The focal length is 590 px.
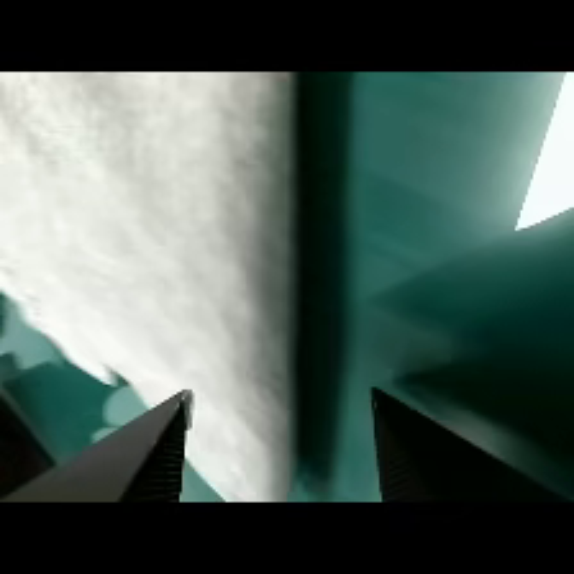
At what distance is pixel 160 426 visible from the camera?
13.7 cm

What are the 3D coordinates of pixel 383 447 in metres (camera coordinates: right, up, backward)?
(0.036, -0.035, -0.158)

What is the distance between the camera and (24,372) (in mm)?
455

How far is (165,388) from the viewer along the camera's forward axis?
23.3 centimetres

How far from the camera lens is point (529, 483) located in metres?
0.115

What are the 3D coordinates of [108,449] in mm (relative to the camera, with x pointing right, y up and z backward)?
(-29, -27, -123)

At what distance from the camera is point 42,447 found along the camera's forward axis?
521 mm

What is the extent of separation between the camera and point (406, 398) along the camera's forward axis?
0.528ft

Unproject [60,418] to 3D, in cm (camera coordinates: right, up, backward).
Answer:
(-13.9, -7.4, -43.3)

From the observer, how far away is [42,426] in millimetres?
488

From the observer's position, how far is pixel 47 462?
1.741 feet

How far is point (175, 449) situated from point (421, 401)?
6.6 centimetres

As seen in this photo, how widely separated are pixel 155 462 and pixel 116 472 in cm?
1.9

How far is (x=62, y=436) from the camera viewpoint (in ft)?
1.467
